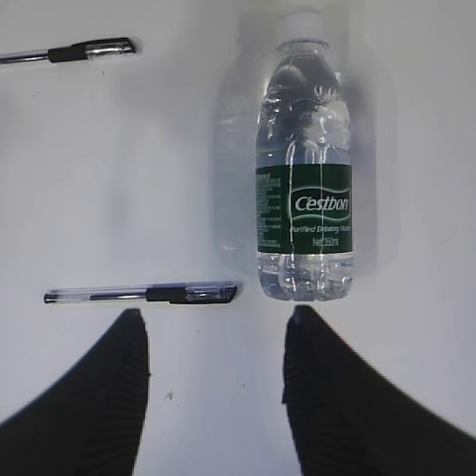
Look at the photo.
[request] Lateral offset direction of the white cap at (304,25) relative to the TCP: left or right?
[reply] right
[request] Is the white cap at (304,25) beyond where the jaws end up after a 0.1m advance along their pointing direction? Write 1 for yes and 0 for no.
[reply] 1
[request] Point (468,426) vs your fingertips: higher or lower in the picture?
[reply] lower
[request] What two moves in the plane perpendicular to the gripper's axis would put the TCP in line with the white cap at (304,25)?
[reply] 0.061m to the right / 0.057m up
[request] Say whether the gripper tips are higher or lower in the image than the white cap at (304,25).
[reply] lower
